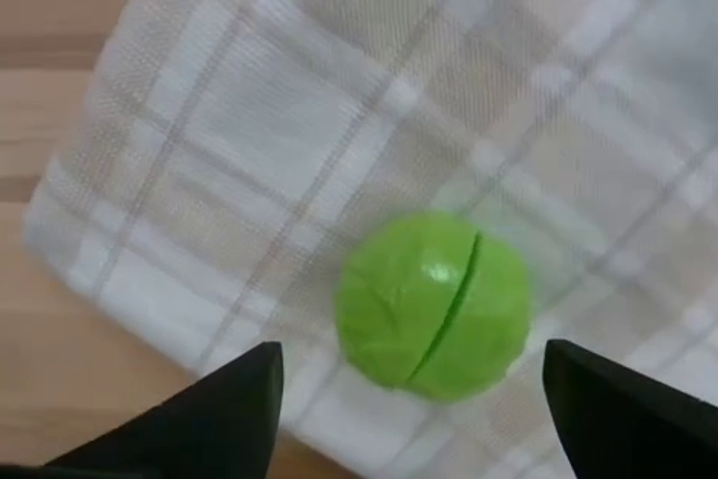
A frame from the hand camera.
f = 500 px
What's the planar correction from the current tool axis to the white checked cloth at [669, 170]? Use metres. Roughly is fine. 0.07 m to the right, 0.04 m up.
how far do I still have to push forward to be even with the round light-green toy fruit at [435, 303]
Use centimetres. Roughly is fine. 1 cm.
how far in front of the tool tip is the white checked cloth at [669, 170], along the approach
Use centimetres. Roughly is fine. 4 cm.
